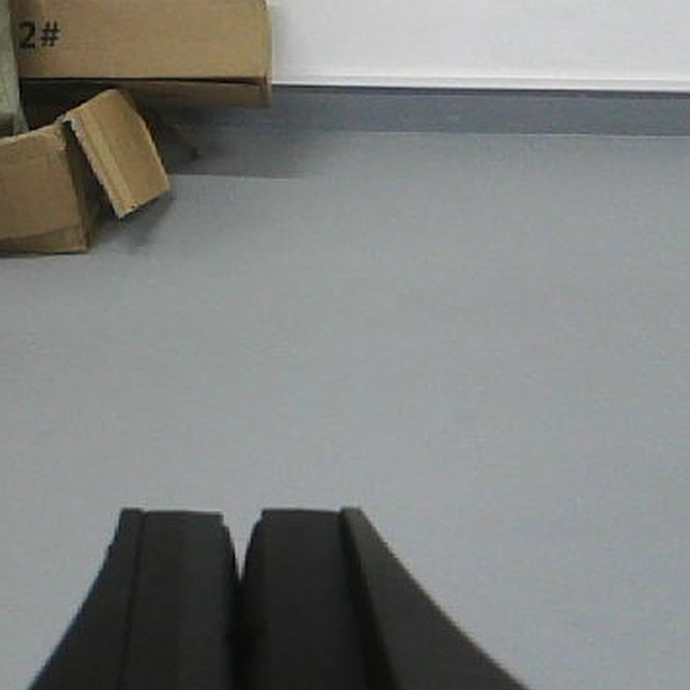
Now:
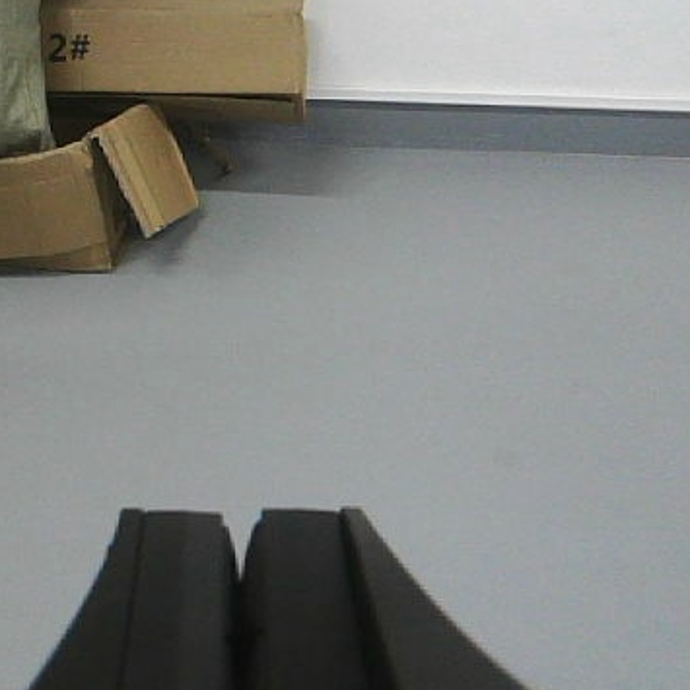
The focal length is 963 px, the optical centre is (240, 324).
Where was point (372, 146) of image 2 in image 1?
[337, 129]
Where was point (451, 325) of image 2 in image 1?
[414, 296]
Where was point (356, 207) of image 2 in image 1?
[322, 187]
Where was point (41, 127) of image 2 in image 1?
[14, 111]
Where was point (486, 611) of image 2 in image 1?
[447, 557]
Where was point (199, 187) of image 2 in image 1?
[169, 170]
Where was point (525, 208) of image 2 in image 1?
[484, 186]
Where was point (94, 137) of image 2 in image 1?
[66, 120]
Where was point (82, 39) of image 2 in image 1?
[52, 27]
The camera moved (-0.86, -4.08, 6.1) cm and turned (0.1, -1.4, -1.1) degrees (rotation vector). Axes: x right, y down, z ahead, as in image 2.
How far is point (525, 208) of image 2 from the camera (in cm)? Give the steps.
Same point in image 1: (484, 186)
Lens distortion: small
With the camera's turn undone = (484, 186) rotated by (-0.1, 1.4, 1.1) degrees = (512, 192)
Shift in y = 192 − 208 = -16 px
Pixels from centre = 192 − 324 = -132 px
Depth = (focal length × move down − pixels from centre × move ahead) / shift = (963 × (-4.08) − (-132) × 6.1) / (-16) = (-3929.04 − (-805.2)) / (-16) = -3123.84 / (-16) = 195.2 cm
